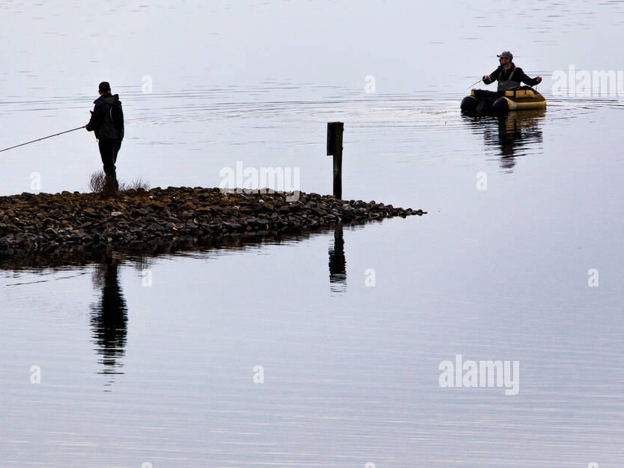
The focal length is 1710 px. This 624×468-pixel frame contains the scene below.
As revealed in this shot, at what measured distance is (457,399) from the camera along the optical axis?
19.5m

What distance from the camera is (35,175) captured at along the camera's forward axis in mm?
38191

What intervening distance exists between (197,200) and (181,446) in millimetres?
14140

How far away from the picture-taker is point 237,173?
37206mm

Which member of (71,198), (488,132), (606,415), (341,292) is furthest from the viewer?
(488,132)

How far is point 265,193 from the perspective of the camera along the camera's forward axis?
32.1 m

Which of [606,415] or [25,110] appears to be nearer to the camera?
[606,415]

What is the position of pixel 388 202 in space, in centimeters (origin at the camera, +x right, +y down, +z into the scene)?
(152, -62, 3406)

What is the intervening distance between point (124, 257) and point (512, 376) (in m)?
9.16

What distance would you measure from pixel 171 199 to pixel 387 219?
411 centimetres

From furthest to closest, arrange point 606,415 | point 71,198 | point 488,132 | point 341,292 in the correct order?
point 488,132
point 71,198
point 341,292
point 606,415

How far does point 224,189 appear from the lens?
106ft

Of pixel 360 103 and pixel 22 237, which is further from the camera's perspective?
pixel 360 103

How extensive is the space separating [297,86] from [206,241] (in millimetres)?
25888

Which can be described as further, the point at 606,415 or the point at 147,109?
the point at 147,109

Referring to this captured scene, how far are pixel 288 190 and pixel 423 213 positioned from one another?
9.71 feet

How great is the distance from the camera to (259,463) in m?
16.8

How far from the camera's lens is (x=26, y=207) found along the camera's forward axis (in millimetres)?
29904

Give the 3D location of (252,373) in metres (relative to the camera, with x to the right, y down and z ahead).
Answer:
(-0.71, 1.67, 20.41)

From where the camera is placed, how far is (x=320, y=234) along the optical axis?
30161 millimetres

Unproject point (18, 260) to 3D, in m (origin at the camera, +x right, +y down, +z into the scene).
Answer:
(-4.70, 0.42, 27.31)

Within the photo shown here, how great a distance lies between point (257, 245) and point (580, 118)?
20.8 m

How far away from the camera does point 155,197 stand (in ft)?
103
